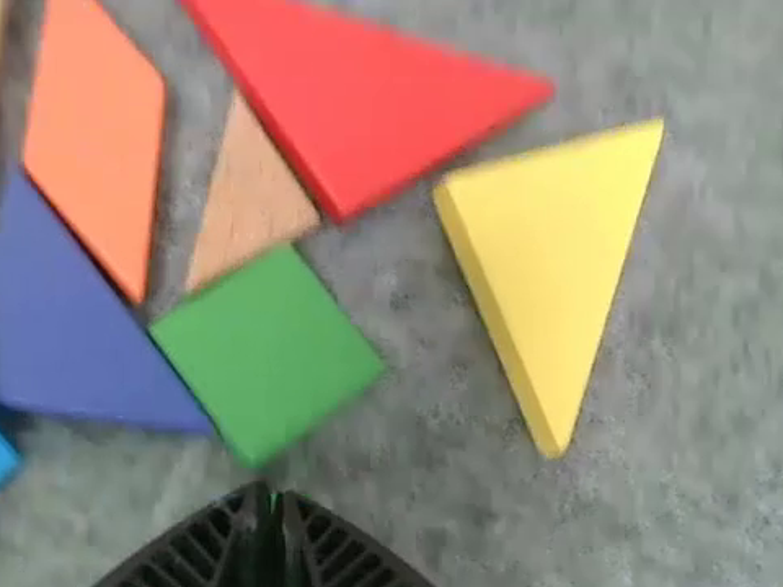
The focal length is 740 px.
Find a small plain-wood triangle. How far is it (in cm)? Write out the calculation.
Position in the image: (247, 201)
Endpoints: (210, 190), (318, 218)
Size in the image = sqrt((318 - 210)^2 + (218 - 190)^2) = 112 px
Physical size: about 2.3 cm
Depth = focal length * physical size / size in the image = 740 * 2.3 / 112 = 15.2 cm
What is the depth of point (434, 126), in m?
0.170
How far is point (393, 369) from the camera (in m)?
0.164
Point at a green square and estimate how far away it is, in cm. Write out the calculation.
Position in the image: (266, 348)
Endpoints: (217, 282), (319, 421)
Size in the image = sqrt((319 - 217)^2 + (421 - 282)^2) = 172 px
Physical size: about 3.5 cm
Depth = focal length * physical size / size in the image = 740 * 3.5 / 172 = 15.1 cm
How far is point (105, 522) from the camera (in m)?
0.141
